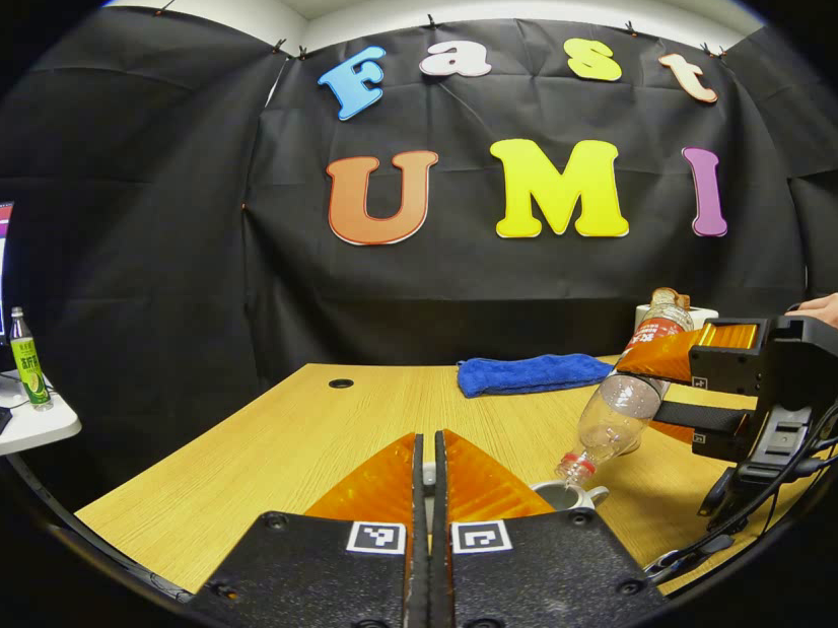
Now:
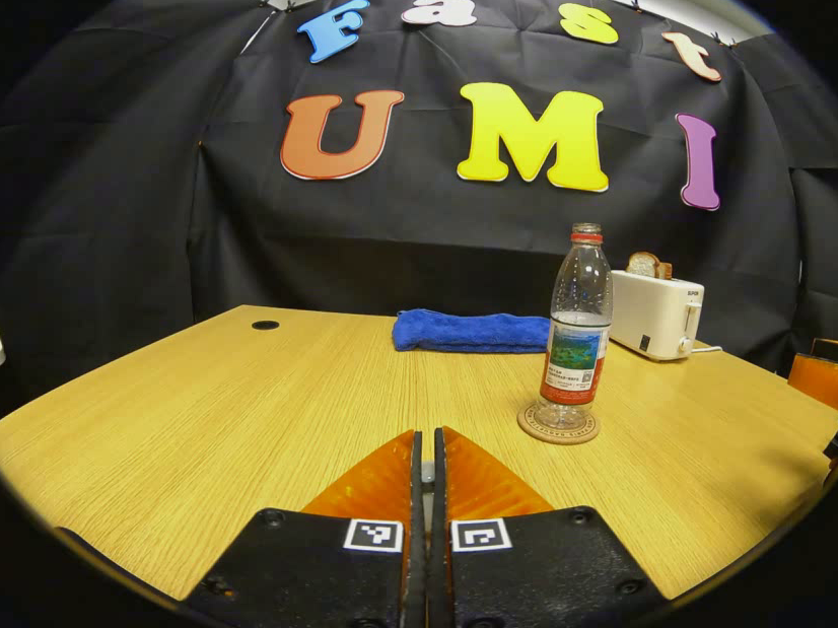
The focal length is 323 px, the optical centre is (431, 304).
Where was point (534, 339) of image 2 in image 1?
[579, 375]
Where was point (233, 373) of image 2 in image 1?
[334, 432]
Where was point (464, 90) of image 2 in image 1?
[493, 149]
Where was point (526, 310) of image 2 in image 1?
[566, 350]
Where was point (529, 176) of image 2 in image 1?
[559, 229]
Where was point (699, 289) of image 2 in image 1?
[714, 315]
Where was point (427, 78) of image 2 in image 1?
[455, 135]
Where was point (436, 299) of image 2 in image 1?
[490, 349]
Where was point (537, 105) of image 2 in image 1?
[559, 157]
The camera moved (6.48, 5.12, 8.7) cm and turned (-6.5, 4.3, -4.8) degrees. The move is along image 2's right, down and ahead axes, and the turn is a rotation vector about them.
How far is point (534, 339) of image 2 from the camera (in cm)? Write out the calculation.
Match in image 1: (579, 375)
Lens distortion: too large to triangulate
Estimated depth: about 52.7 cm
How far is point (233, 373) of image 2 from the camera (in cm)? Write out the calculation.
Match in image 1: (334, 432)
Lens distortion: too large to triangulate
Estimated depth: about 36.1 cm
